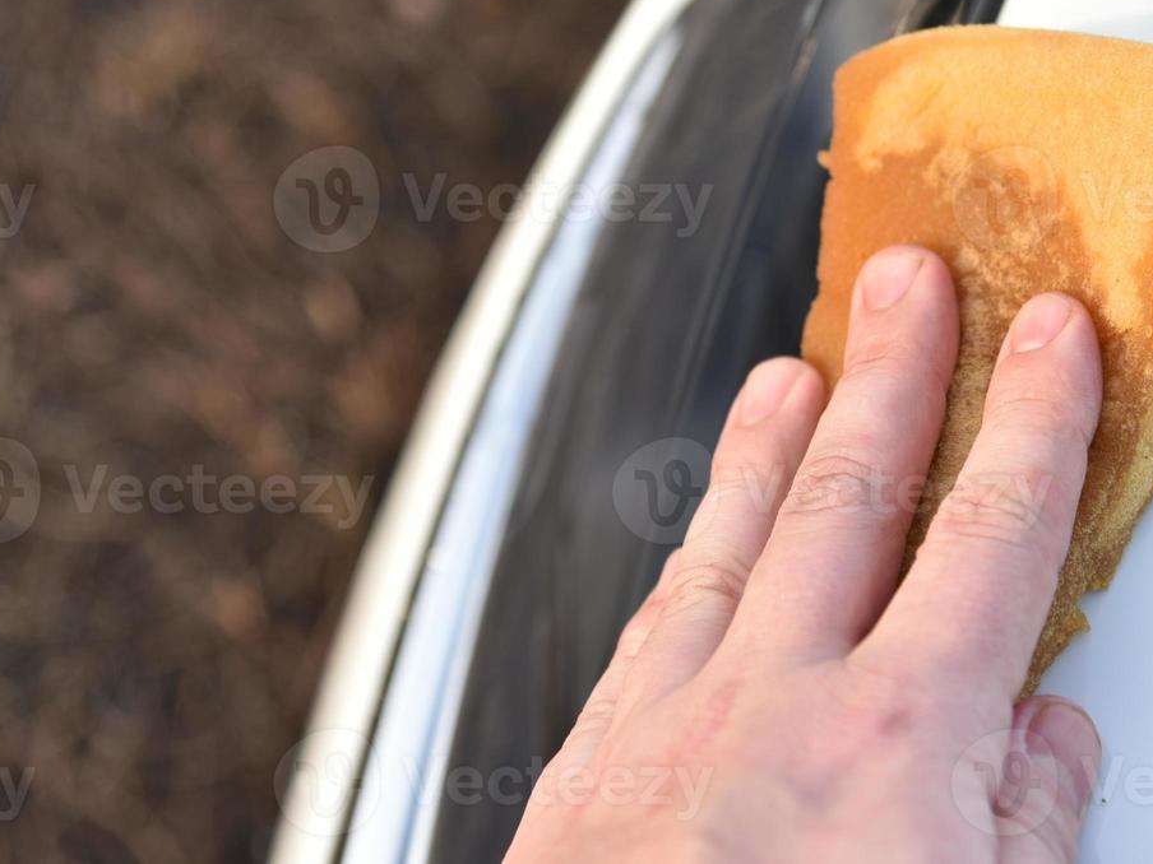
Find the distance between the wet sponge at pixel (1061,218) and the camera.
0.315 m

Give the depth of pixel (814,77) relative to the camera.
0.386 m

What is the distance between the camera and pixel (1106,247)?
0.310 m

How far is the wet sponge at pixel (1061,218) located from pixel (813,537)?
0.079 m

For this image, determine the depth of pixel (813,537).
0.321 m

Pixel (470,674) is how far from the camera?
0.358 m

